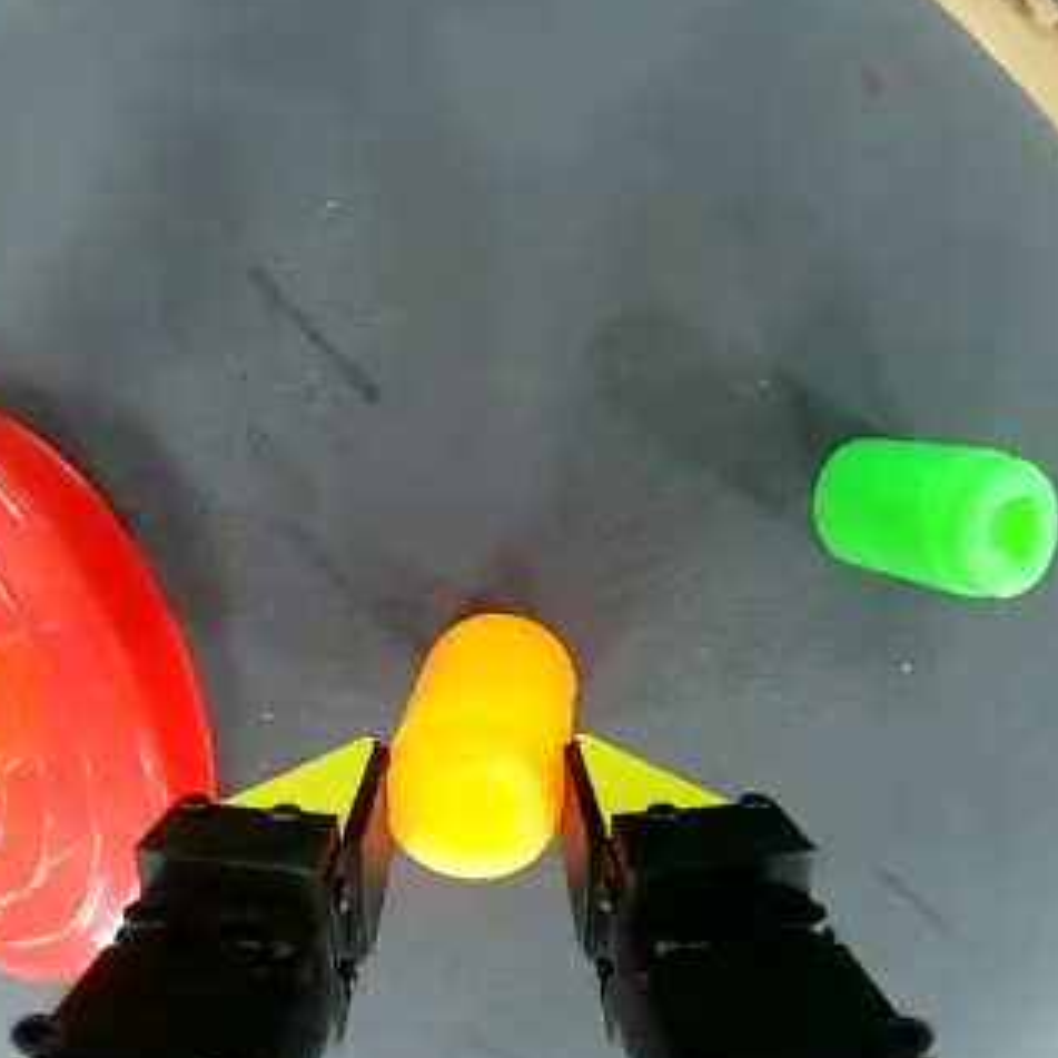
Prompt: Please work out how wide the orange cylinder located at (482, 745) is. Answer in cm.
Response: The orange cylinder located at (482, 745): about 2.5 centimetres.

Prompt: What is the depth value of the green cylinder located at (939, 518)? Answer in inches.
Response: It's roughly 3.8 inches from the lens.

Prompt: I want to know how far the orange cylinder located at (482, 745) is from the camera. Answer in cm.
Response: I'd estimate 9.5 centimetres.

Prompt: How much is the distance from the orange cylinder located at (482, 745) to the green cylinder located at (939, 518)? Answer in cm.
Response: Straight line: 7.8 centimetres.

